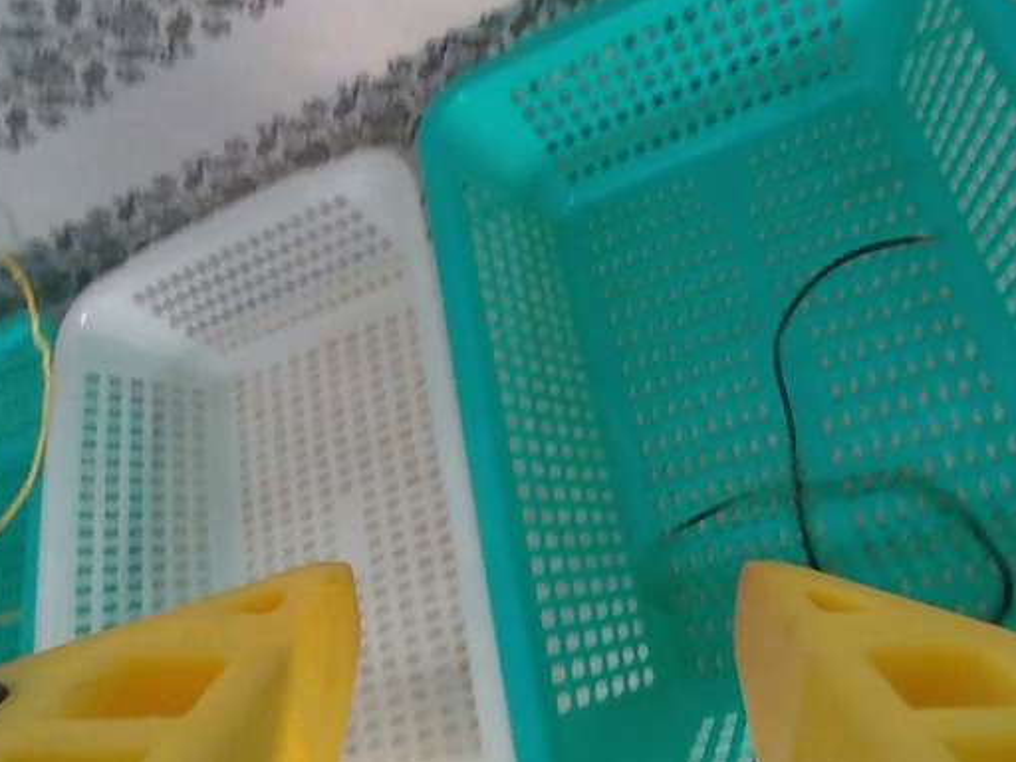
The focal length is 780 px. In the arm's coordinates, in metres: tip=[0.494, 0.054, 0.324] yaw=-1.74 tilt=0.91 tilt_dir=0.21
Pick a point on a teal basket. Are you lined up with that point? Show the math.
Teal basket: at (830, 84)
Going straight down, the gripper lands at: (834, 608)
Error right in the picture ≈ 0.034 m
Error up in the picture ≈ 0.263 m
Picture right, in the arm's axes = (cos(yaw), sin(yaw)) = (cos(-1.74), sin(-1.74)) = (-0.168, -0.986)
Picture up, in the arm's axes = (-sin(yaw), cos(yaw)) = (0.986, -0.168)
Move = error right · picture right + error up · picture up = 0.034 · (-0.168, -0.986) + 0.263 · (0.986, -0.168) = (0.254, -0.078) m
Target = tip + move = (0.494, 0.054) + (0.254, -0.078) = (0.748, -0.024) m
Distance to move = √(0.254² + (-0.078)²) = 0.266 m
Lined up (within 0.02 m)? 0.266 ≥ 0.02, so no
